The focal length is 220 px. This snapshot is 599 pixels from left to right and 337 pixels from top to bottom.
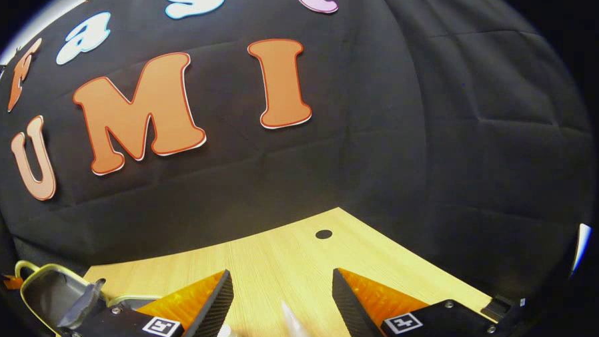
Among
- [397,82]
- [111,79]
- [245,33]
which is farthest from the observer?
[397,82]

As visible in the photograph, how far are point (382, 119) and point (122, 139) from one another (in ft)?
2.778

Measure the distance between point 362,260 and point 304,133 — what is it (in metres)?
0.468

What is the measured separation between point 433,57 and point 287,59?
1.748 feet

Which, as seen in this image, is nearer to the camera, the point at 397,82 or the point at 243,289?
the point at 243,289

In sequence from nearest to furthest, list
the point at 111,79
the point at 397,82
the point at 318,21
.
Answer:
the point at 111,79 < the point at 318,21 < the point at 397,82

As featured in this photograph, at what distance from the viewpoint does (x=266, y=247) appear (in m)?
0.632

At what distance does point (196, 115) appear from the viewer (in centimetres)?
50.7

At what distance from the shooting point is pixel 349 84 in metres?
0.722

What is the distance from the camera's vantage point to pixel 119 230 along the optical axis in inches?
18.88

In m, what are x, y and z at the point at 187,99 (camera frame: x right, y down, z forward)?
(-0.288, -0.213, 0.479)

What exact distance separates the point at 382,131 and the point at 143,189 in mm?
835

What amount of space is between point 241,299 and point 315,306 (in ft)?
0.596

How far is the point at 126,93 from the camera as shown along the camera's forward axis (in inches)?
15.24

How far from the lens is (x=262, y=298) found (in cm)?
40.9

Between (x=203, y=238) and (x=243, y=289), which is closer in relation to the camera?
(x=243, y=289)

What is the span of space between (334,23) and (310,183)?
2.275 feet

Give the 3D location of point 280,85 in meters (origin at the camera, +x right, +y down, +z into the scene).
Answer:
(-0.051, -0.285, 0.599)

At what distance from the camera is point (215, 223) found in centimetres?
63.6

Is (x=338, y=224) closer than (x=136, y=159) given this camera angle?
No

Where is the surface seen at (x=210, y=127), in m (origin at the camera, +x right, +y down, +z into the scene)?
(-0.239, -0.131, 0.537)

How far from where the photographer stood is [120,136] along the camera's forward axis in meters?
0.412

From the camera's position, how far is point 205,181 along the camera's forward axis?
577 millimetres
